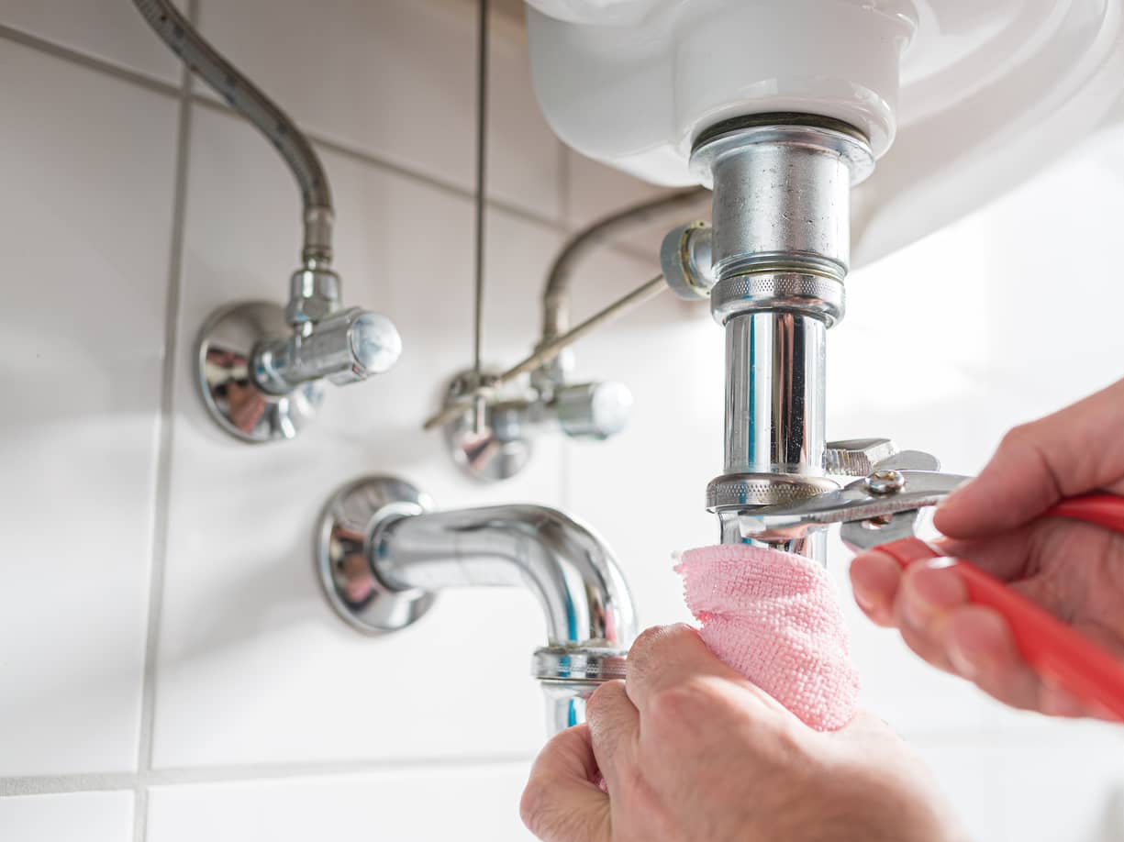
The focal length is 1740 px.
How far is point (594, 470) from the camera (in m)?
0.780
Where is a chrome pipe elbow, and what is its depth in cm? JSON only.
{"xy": [479, 550], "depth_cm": 64.1}
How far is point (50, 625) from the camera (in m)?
0.594
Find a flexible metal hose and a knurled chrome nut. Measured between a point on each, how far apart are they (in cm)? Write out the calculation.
Flexible metal hose: pixel (600, 235), depth ~ 74.3 cm
Knurled chrome nut: pixel (762, 491), depth ~ 54.7 cm
Gap across the image ~ 11.8 cm
Depth gap = 74.3 - 54.7 = 19.6 cm
Distance = sqrt(gap across the image**2 + depth gap**2) = sqrt(11.8**2 + 19.6**2) = 22.9 cm
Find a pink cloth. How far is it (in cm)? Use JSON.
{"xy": [774, 626], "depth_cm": 53.0}
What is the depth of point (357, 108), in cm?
70.4
